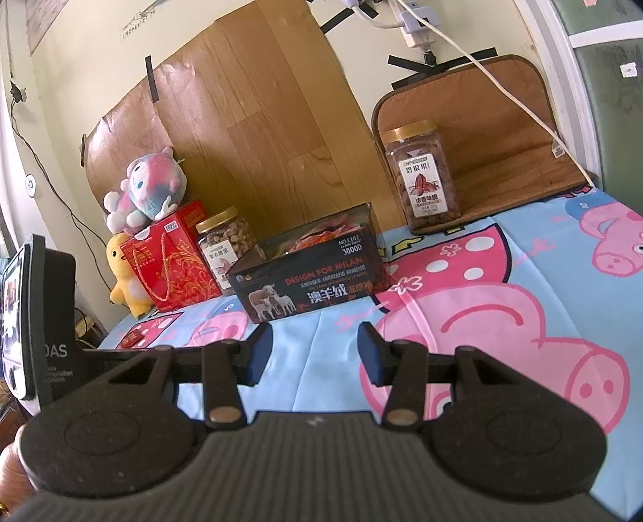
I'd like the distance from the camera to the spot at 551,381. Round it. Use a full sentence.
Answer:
Looking through the camera, the spot at 551,381 is about 15 cm away.
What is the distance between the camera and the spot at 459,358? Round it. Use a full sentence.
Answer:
The distance between the lens and the spot at 459,358 is 8 cm.
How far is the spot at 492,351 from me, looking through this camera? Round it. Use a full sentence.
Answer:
Measured from the camera, the spot at 492,351 is 20 cm away.
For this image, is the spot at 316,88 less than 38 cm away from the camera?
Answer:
no
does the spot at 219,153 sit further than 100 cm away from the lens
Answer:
no
